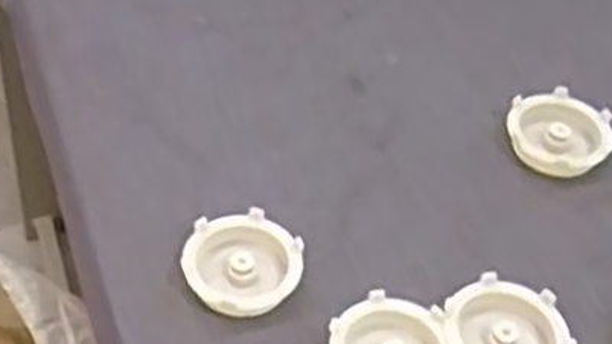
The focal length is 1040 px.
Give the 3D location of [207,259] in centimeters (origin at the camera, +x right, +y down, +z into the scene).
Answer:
(-5.0, 4.4, 52.9)

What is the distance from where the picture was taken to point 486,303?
523mm

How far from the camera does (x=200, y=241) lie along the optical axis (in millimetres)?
528

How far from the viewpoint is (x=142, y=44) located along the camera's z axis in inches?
25.86

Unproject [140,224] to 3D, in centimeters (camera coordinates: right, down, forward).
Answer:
(-8.7, 2.8, 54.8)

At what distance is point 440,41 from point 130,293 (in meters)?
0.271

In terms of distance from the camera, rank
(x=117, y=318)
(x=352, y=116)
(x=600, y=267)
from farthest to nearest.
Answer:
1. (x=352, y=116)
2. (x=600, y=267)
3. (x=117, y=318)

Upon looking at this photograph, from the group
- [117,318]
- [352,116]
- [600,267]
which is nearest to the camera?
[117,318]

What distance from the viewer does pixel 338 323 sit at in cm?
49.4

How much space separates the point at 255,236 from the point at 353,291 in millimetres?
58

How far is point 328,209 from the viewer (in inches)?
22.50

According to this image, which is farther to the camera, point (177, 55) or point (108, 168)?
point (177, 55)

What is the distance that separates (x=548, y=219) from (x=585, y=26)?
0.528ft

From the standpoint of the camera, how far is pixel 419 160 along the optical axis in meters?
0.601

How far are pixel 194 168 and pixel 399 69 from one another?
15.7 centimetres

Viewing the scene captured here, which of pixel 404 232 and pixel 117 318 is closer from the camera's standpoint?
pixel 117 318

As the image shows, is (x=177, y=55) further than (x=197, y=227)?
Yes

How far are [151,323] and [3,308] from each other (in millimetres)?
226

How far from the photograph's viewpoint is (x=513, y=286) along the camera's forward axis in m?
0.520

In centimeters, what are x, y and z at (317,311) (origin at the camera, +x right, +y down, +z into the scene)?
(0.5, 6.9, 52.0)

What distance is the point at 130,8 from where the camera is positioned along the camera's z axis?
2.223ft

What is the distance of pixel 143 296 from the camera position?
0.515 m

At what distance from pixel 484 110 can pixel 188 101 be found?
177 millimetres
